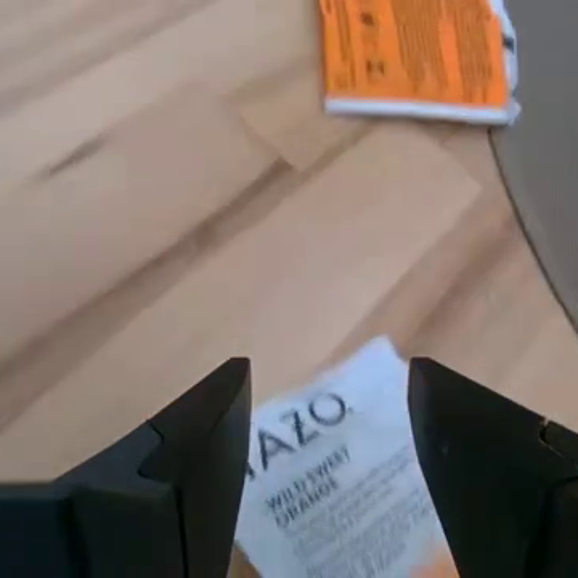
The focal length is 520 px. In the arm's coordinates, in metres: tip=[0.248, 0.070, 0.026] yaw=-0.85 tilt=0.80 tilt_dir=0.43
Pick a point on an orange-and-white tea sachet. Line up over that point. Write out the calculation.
Orange-and-white tea sachet: pixel (347, 492)
Going straight down, the gripper lands at: (289, 411)
Error right in the image: about 0.015 m
Error up in the image: about -0.020 m
Image right, in the arm's axes = (cos(yaw), sin(yaw)) = (cos(-0.85), sin(-0.85)) = (0.660, -0.751)
Image up, in the arm's axes = (-sin(yaw), cos(yaw)) = (0.751, 0.660)
Move = error right * image right + error up * image up = 0.015 * (0.660, -0.751) + (-0.020) * (0.751, 0.660) = (-0.005, -0.024) m
New position = tip + move = (0.248, 0.070) + (-0.005, -0.024) = (0.243, 0.046) m
Distance to move = sqrt((-0.005)^2 + (-0.024)^2) = 0.025 m
Already lined up (within 0.02 m)? 0.025 >= 0.02, so no
